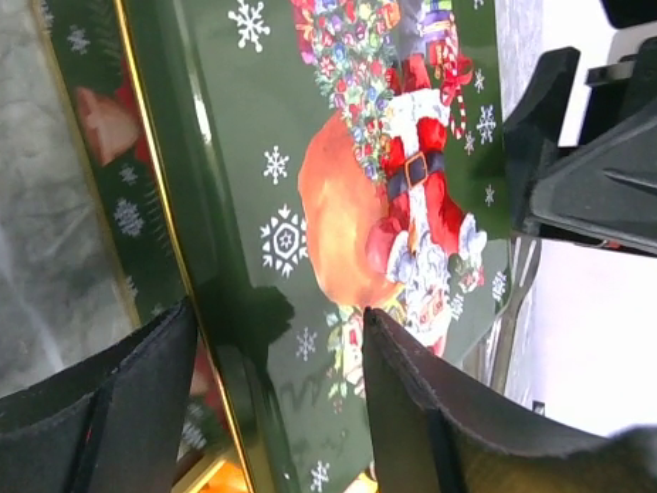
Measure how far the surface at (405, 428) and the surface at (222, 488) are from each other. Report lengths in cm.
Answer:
Approximately 14 cm
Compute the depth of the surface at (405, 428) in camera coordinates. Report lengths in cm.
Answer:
Approximately 9 cm
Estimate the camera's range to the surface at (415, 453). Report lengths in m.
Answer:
Approximately 0.08 m
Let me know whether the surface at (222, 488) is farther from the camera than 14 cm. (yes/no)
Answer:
Yes
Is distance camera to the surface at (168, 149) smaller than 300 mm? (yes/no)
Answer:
Yes
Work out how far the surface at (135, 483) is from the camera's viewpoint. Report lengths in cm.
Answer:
Approximately 10 cm
